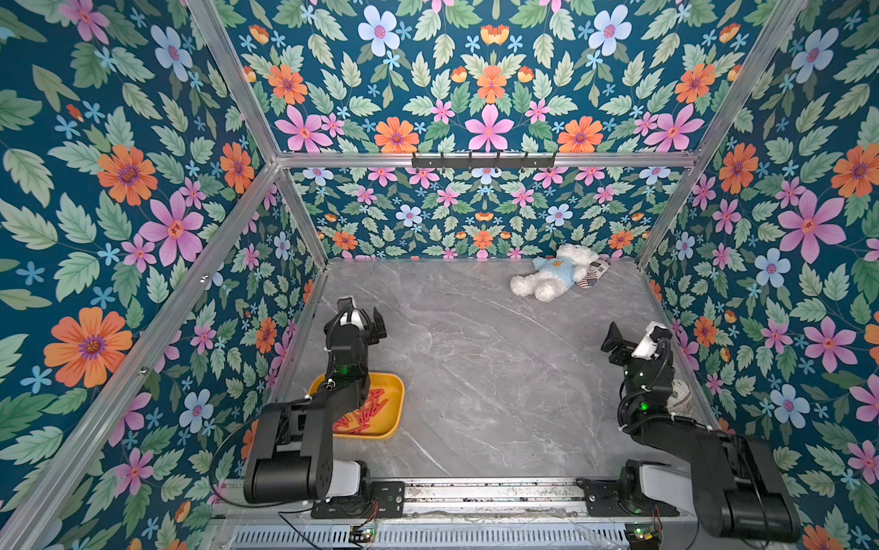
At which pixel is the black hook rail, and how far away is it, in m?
(420, 161), 0.934 m
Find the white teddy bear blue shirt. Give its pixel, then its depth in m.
(550, 277), 1.084 m
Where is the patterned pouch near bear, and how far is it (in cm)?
(597, 268), 115.9 cm
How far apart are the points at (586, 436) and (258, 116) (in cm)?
115.8
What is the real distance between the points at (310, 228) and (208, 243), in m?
0.423
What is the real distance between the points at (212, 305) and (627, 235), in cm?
124.2
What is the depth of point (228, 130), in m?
0.793
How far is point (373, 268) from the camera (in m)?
1.211
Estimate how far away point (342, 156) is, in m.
0.955
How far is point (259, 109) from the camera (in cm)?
85.4
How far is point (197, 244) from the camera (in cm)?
70.9
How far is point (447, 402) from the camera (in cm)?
90.0
